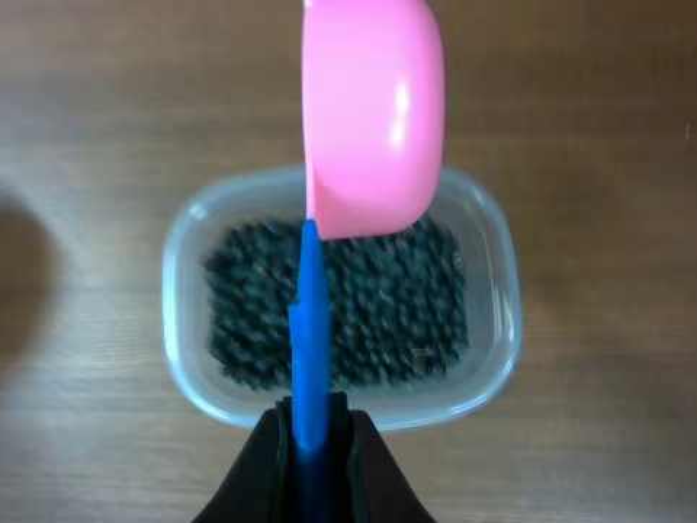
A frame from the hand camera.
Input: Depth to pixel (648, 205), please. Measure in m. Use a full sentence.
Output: In this image, the depth of pixel (648, 205) is roughly 0.298m.
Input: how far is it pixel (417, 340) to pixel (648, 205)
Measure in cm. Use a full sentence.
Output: distance from pixel (417, 340) to pixel (648, 205) is roughly 17.3cm
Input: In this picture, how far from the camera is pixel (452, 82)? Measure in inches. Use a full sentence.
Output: Pixel (452, 82) appears at a camera distance of 12.2in.
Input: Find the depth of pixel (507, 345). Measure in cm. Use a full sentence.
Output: Seen from the camera, pixel (507, 345) lies at a depth of 21.2cm.
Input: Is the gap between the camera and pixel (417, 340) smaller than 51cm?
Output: Yes
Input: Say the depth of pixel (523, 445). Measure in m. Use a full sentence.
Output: In camera coordinates, pixel (523, 445) has a depth of 0.274m.
